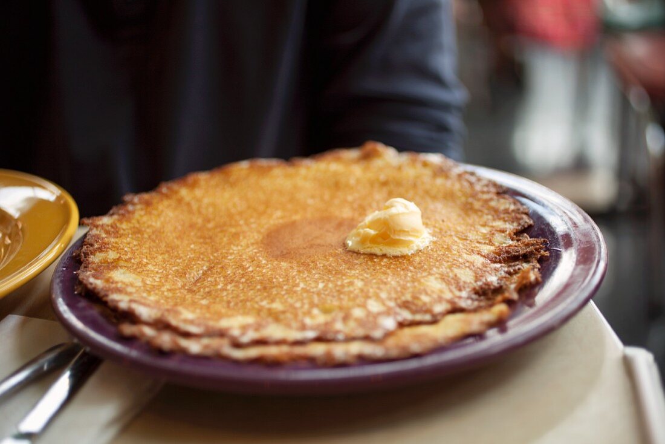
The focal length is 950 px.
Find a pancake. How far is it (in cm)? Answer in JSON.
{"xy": [301, 256], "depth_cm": 51.3}
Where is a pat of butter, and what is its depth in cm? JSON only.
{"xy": [390, 230], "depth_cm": 50.4}
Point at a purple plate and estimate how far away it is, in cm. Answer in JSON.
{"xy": [254, 378], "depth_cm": 40.5}
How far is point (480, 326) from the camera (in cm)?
42.5
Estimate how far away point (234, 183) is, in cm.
61.8
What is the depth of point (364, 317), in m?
0.439
